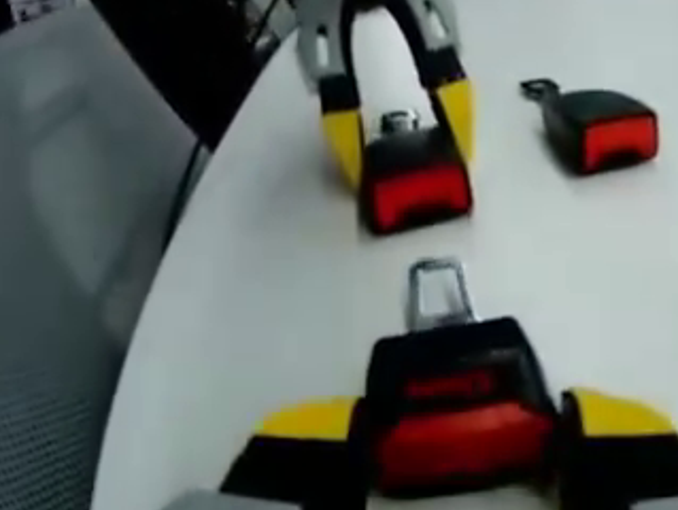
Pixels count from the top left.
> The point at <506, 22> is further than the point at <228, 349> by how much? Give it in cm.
Just about 36.5 centimeters.
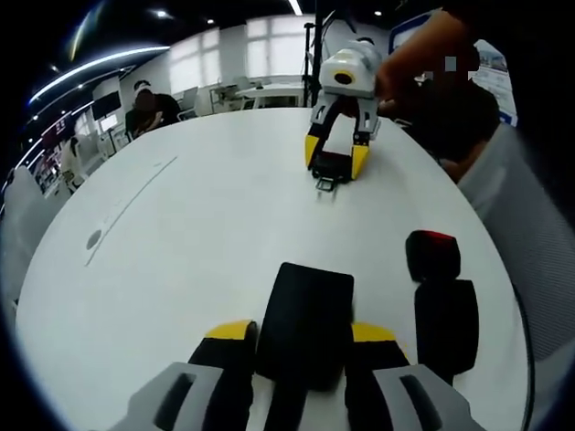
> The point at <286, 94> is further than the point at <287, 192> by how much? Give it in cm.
Just about 137.8 centimeters.
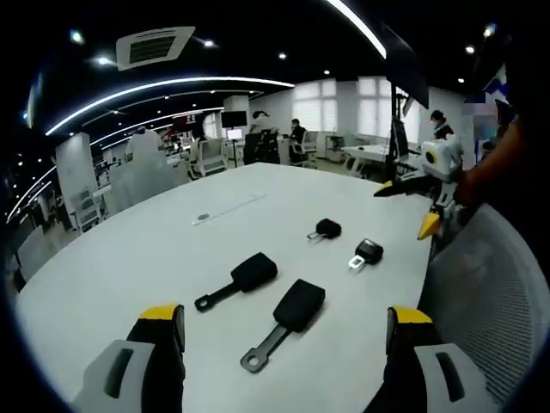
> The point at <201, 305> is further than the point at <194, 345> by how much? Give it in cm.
Just about 6.1 centimeters.
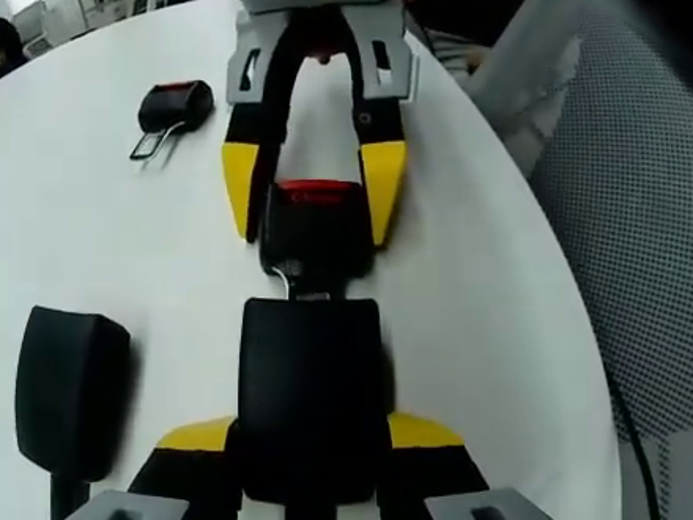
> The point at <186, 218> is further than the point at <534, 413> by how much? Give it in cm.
Just about 4.5 centimeters.
